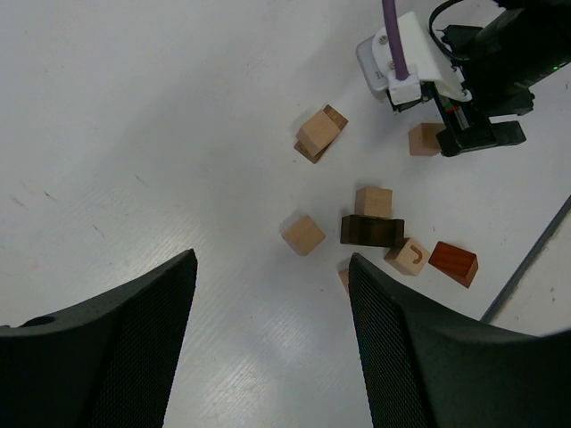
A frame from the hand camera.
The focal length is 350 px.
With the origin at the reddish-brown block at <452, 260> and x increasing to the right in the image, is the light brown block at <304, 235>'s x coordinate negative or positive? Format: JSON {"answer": "negative"}
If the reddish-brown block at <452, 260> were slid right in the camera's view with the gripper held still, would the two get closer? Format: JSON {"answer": "no"}
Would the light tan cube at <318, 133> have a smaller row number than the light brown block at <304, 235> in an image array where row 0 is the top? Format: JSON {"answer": "yes"}
